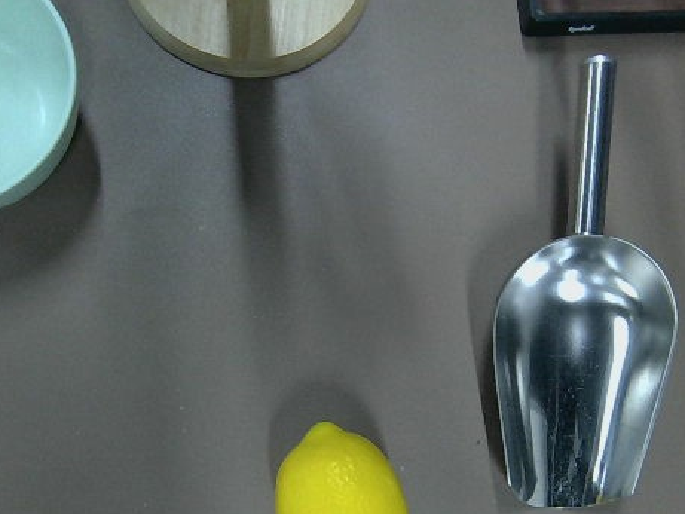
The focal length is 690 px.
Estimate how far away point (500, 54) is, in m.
0.413
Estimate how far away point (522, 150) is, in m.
0.407
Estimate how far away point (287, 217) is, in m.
0.392
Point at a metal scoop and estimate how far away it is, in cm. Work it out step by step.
Position in the image: (584, 320)
Edge pixels: (584, 63), (584, 505)
Span in pixels = 505 - 63 = 442 px
Actual span ≈ 23.4 cm
Depth = focal length × actual span / span in pixels = 690 × 23.4 / 442 = 36.5 cm
